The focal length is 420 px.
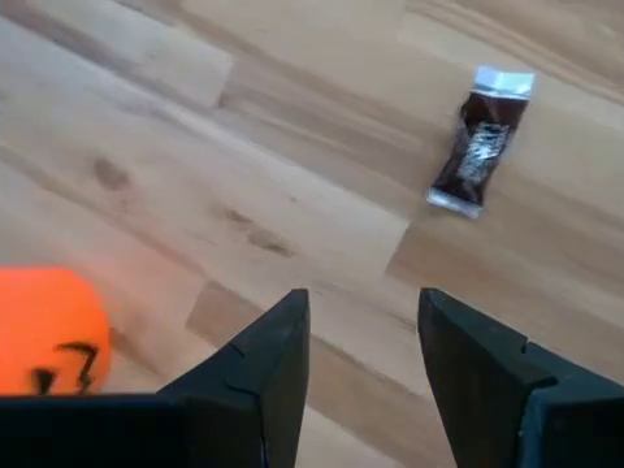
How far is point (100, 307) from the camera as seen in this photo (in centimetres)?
31.2

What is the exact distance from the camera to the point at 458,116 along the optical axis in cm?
22.8

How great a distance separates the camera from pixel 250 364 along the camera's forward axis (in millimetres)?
66

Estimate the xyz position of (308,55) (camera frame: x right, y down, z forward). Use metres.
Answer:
(-0.002, -0.107, 0.253)

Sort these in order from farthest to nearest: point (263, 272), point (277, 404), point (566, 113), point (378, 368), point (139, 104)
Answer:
1. point (139, 104)
2. point (263, 272)
3. point (378, 368)
4. point (566, 113)
5. point (277, 404)

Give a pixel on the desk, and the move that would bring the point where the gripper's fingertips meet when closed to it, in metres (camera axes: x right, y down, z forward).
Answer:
(102, 117), offset (-0.164, -0.101, 0.194)

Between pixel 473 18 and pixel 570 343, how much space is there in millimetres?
182

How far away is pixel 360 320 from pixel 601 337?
0.421 feet

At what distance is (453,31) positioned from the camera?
0.23 meters

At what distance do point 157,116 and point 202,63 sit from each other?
0.05 meters

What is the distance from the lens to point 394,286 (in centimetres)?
24.5

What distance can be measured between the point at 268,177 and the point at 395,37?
0.363 ft

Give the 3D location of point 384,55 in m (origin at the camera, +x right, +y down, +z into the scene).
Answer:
(0.041, -0.102, 0.239)

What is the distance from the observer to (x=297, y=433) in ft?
0.28

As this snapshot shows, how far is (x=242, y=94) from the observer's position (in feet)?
0.88

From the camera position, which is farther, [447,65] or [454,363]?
[447,65]

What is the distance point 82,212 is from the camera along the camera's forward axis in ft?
1.03

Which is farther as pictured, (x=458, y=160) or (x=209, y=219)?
(x=209, y=219)
